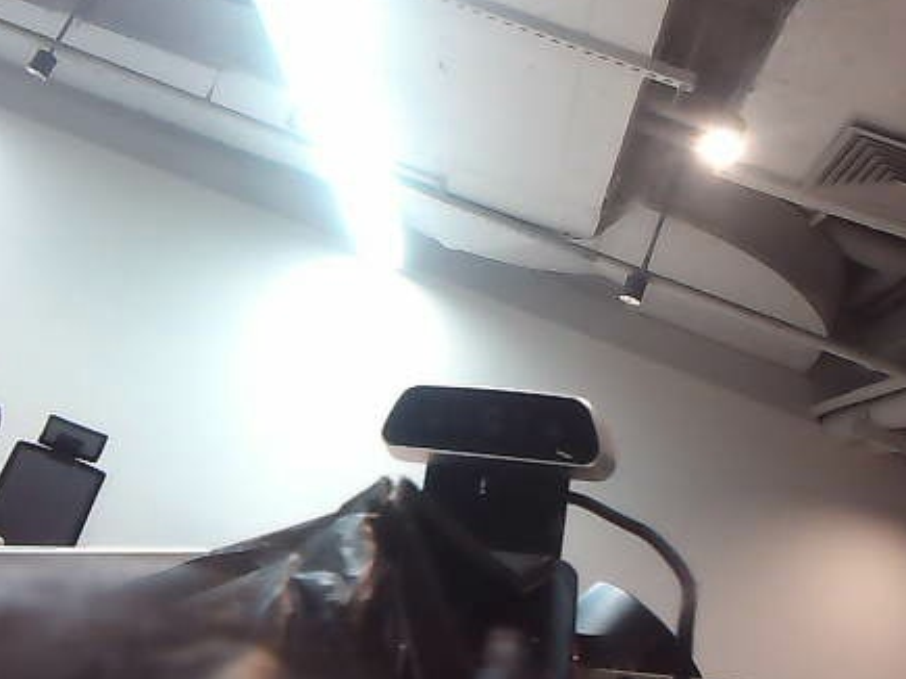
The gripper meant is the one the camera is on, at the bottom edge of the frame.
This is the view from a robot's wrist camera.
Question for the scene: gripper goes 40 cm ahead in its facing direction — is the stand @ [490, 496] still beyond it?
A) No
B) Yes
A) No
Left or right: where is the stand @ [490, 496] relative to the jaws?
A) right
B) left
A) right
